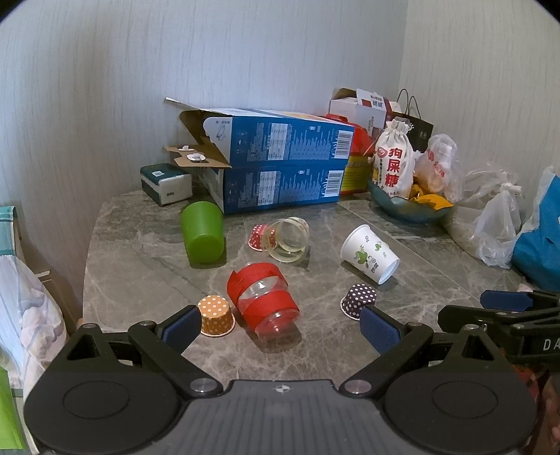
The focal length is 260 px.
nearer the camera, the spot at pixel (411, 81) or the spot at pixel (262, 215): the spot at pixel (262, 215)
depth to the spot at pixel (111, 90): 18 inches
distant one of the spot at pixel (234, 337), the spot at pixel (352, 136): the spot at pixel (352, 136)
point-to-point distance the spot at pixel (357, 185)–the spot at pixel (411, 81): 25 inches
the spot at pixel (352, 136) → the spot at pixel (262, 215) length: 13 inches
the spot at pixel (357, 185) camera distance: 28 inches
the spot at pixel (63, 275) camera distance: 23 inches
